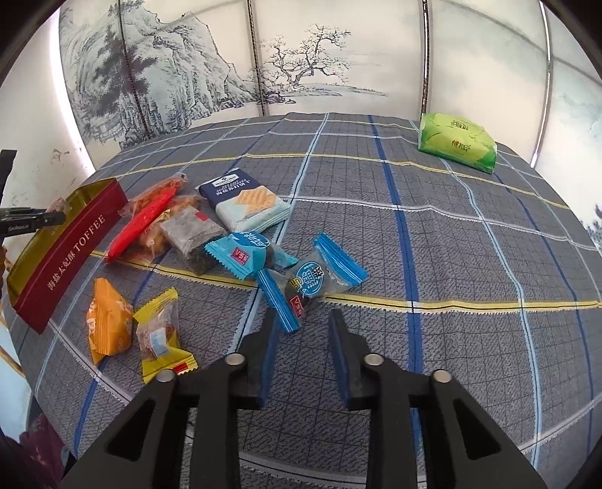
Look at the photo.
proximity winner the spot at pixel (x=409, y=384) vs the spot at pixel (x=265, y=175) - the spot at pixel (x=409, y=384)
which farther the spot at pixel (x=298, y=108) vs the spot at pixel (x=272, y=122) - the spot at pixel (x=298, y=108)
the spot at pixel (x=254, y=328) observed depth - 136 millimeters
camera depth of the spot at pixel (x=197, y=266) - 162 millimeters
